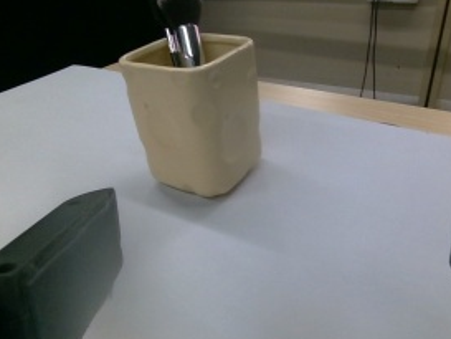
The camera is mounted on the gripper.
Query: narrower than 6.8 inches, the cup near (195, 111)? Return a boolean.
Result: true
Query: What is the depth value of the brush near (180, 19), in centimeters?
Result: approx. 28.2 centimeters
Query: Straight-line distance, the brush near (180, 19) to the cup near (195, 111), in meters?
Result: approx. 0.093 meters
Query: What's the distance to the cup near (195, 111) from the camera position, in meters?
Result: approx. 0.240 meters
